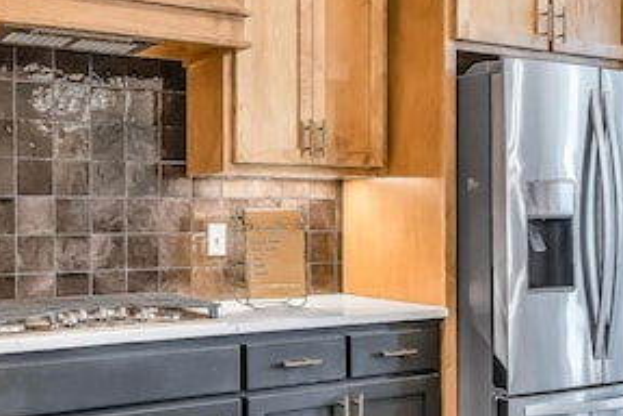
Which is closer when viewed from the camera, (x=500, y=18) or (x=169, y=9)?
(x=169, y=9)

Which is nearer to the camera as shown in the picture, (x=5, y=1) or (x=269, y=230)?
(x=5, y=1)

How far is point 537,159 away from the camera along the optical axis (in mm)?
2986

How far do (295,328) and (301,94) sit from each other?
86 cm

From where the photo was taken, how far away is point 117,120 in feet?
10.0

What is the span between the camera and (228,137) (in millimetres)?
2945

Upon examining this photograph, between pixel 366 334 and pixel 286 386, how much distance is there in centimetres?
34

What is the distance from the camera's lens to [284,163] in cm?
306

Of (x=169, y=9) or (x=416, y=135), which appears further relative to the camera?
(x=416, y=135)

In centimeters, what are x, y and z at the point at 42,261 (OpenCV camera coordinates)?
(-92, 18, 288)

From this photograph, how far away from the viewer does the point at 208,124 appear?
3.04 m

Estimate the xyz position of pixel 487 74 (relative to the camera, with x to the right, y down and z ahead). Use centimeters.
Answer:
(59, -45, 299)

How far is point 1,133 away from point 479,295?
1698 mm

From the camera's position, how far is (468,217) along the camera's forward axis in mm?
3051

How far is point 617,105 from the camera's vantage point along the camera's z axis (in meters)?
3.19

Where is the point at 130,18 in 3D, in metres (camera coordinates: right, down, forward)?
(-0.55, -0.57, 2.61)

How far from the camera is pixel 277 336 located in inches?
106

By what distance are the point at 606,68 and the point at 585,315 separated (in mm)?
1041

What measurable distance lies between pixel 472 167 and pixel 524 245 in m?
0.31

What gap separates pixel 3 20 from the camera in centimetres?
238

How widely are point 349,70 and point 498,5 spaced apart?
1.90 ft
